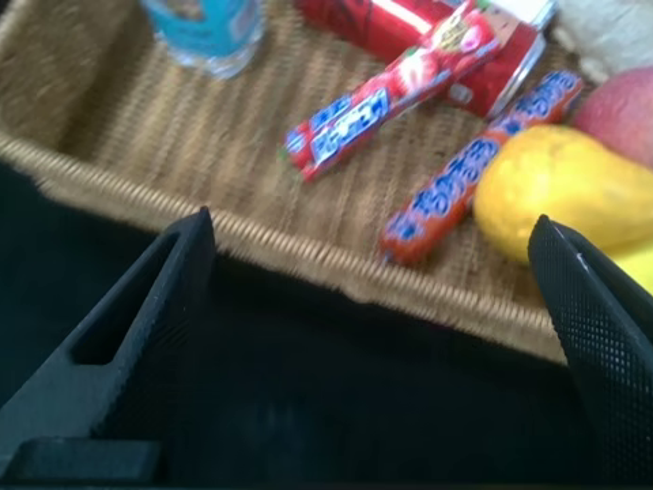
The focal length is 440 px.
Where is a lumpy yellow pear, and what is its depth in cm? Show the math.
Pixel: (554, 176)
Endpoints: (491, 164), (630, 241)
Apparent span = sqrt((630 - 491)^2 + (241 - 164)^2) = 159 px
Actual span: about 7.5 cm
Distance = focal length * actual span / apparent span = 440 * 7.5 / 159 = 20.8 cm
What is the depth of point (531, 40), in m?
0.24
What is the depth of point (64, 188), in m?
0.24
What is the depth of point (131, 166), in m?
0.27
